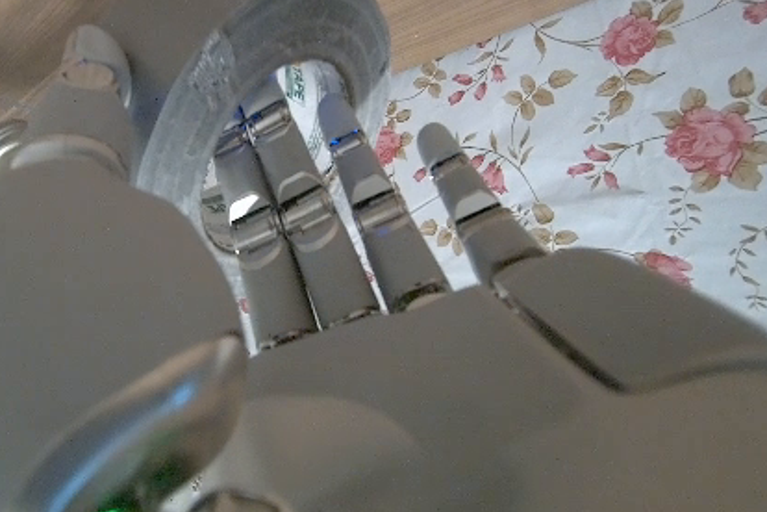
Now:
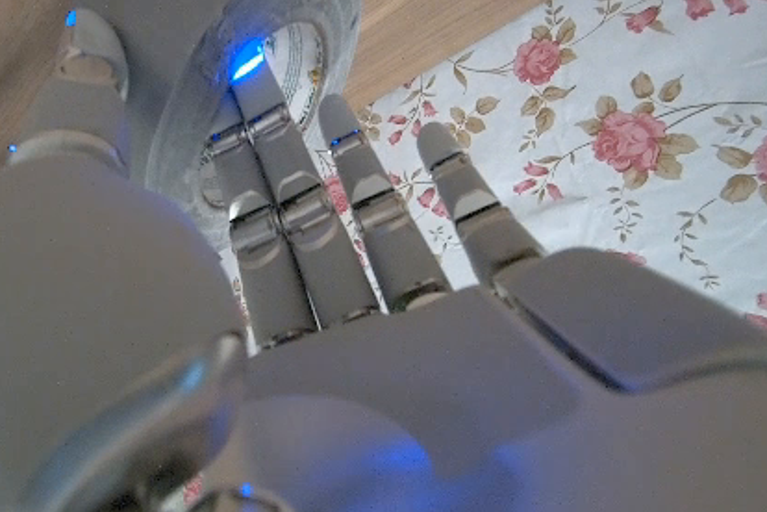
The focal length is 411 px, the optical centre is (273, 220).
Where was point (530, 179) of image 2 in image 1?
[588, 163]
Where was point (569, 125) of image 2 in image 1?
[646, 113]
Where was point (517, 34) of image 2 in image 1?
[615, 6]
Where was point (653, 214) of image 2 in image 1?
[713, 221]
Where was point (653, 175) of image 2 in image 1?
[725, 181]
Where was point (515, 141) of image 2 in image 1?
[583, 122]
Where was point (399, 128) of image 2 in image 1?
[462, 89]
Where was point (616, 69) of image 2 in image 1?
[716, 61]
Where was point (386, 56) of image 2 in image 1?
[465, 4]
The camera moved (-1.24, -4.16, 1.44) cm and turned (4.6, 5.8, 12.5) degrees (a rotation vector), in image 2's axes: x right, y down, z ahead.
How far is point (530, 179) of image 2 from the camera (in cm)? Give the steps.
Same point in image 1: (588, 163)
Lens distortion: small
Without the rotation = (588, 163) rotated by (-4.6, -5.8, -12.5) degrees = (509, 142)
Parallax in y = 142 − 179 = -37 px
Pixels from centre = 142 − 220 = -78 px
Depth = (focal length × move down − pixels from centre × move ahead) / parallax = (411 × (-4.16) − (-78) × 1.44) / (-37) = (-1709.76 − (-112.32)) / (-37) = -1597.44 / (-37) = 43.2 cm
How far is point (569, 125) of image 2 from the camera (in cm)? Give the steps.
Same point in image 1: (646, 113)
Lens distortion: small, but non-square pixels can throw off triangulation
Estimated depth ≈ 41.4 cm
